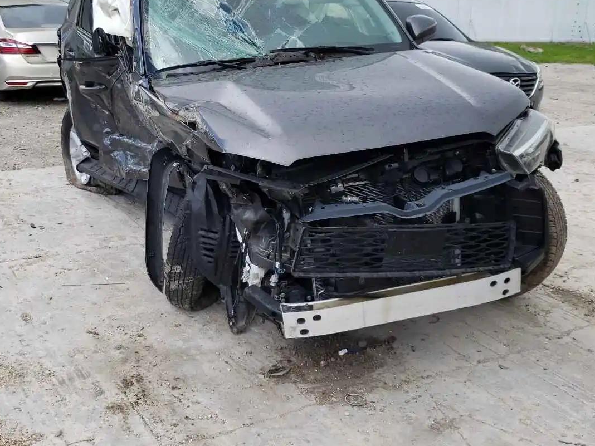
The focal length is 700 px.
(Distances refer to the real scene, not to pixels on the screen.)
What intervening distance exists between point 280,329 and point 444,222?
954 mm

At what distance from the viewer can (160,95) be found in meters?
3.53

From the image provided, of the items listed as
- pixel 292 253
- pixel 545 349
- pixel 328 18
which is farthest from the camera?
pixel 328 18

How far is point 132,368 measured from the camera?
3.43m

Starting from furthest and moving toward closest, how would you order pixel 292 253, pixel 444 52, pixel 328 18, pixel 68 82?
pixel 444 52, pixel 68 82, pixel 328 18, pixel 292 253

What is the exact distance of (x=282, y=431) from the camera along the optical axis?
3.01 metres

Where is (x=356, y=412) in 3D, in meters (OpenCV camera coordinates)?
(0.26, 0.83, 3.15)

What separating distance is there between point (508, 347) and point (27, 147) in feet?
19.0

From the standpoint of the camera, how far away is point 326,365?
350cm

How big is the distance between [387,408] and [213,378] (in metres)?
0.82

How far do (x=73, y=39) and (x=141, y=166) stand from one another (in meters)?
1.71

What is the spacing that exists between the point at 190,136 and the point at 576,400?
2.12 meters

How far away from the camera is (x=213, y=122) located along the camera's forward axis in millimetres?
3057

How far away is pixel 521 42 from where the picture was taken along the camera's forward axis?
26.4 metres

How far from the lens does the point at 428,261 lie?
3.12 meters

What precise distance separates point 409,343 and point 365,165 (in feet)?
3.89

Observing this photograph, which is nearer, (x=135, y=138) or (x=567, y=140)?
(x=135, y=138)

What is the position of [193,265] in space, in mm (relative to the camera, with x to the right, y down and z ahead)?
(-551, 222, 3704)

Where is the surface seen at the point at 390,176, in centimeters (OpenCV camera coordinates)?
(41, -21, 316)

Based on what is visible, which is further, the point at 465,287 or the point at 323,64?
the point at 323,64

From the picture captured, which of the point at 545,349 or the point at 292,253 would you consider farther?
the point at 545,349

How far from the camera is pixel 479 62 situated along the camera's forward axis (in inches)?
279

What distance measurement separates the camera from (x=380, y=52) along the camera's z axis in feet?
14.1
